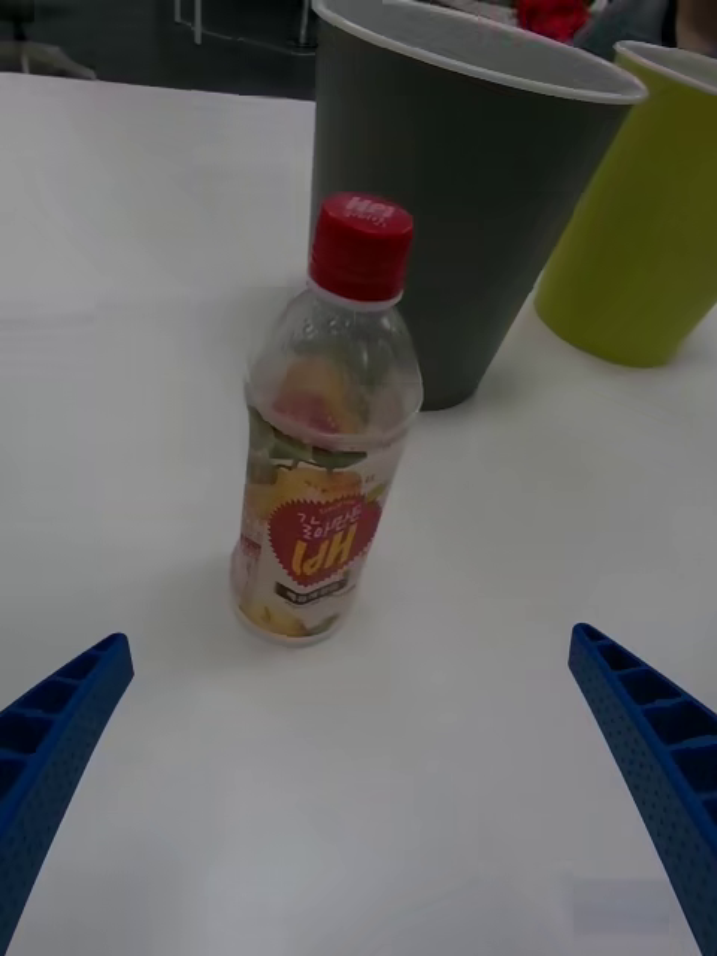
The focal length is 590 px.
With the gripper opened to 2.6 cm, will the plastic bottle near (323, 435) fit between the fingers?
Answer: No.
Give the 3D distance separating the gray bin near (456, 187) and the green bin near (635, 226). Measure in centimetres.
Answer: 25.1 cm.
What distance is the green bin near (635, 226) from the camera at (centimetres)?
Answer: 49.3 cm.
